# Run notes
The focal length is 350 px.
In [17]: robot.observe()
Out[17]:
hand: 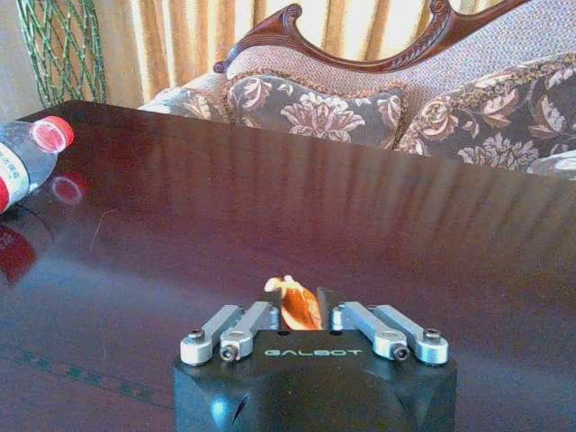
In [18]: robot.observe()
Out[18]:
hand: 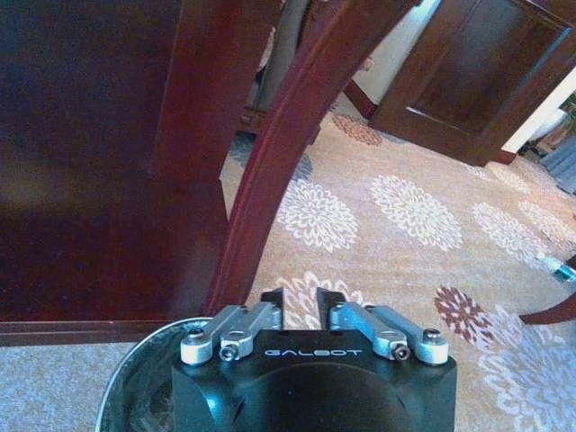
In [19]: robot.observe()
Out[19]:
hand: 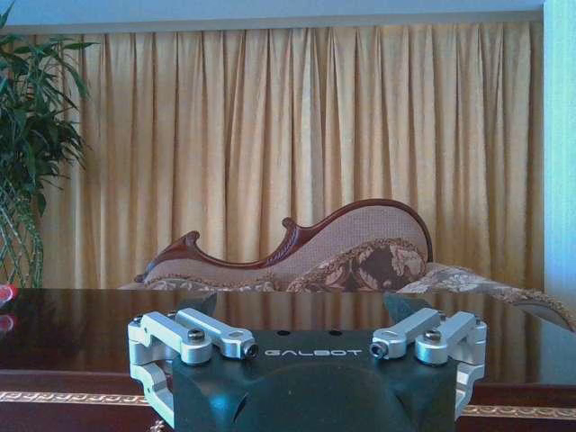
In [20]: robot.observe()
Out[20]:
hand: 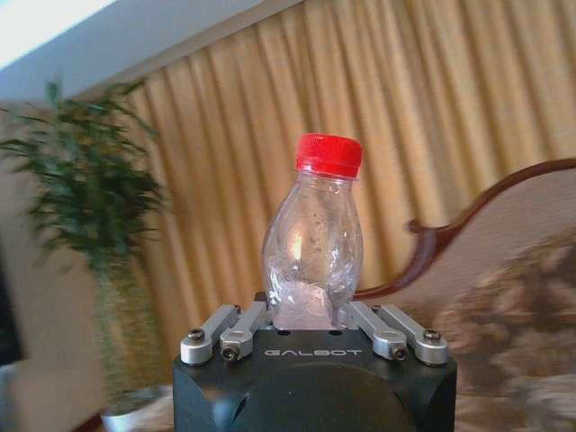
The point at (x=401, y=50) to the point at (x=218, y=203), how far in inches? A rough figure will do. 57 inches.
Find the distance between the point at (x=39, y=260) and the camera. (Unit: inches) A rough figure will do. 93 inches.
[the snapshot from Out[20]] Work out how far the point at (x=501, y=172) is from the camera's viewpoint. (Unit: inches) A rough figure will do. 73 inches.
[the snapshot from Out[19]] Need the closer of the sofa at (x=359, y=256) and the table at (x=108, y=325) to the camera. The table.
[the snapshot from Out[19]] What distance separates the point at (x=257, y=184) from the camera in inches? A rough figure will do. 102 inches.
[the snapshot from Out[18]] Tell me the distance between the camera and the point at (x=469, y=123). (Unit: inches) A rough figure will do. 73 inches.
